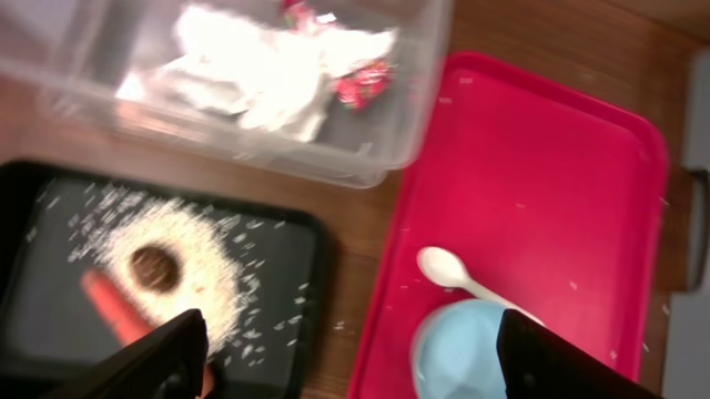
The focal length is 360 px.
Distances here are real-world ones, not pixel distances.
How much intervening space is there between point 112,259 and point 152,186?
0.238 feet

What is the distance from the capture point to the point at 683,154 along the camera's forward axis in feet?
1.444

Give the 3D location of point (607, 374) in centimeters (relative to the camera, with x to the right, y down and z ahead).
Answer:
(4.4, 3.0, 6.2)

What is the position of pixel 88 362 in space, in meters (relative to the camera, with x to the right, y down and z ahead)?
(-0.229, 0.140, 0.306)

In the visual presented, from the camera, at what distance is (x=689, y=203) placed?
432mm

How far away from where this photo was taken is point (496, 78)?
403mm

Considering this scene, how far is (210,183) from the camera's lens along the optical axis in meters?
0.341

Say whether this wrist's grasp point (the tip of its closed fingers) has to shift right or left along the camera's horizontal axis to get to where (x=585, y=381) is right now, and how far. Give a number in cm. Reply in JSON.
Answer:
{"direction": "right", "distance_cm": 4.0}

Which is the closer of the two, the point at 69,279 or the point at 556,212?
the point at 69,279

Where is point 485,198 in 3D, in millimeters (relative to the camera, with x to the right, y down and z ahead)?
(139, -2, 385)

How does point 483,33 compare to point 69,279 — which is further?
point 483,33

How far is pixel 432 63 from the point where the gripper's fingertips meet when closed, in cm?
23.8

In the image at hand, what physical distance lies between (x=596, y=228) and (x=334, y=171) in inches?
11.90

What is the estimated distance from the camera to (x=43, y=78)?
0.238m

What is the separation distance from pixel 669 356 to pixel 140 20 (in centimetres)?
66.3

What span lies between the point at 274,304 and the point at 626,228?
0.399 metres

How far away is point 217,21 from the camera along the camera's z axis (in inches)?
13.10

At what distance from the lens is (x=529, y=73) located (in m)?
0.397

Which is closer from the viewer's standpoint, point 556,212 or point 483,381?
point 483,381

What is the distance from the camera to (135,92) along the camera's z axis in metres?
0.337

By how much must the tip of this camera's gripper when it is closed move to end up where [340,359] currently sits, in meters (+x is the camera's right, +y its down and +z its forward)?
(-0.014, 0.118, 0.247)

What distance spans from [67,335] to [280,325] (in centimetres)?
18.0

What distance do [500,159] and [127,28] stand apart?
0.401 metres

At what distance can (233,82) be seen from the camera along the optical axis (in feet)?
1.054

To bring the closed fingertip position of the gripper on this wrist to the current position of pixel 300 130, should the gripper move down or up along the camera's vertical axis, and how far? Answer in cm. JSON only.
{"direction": "up", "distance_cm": 9.9}
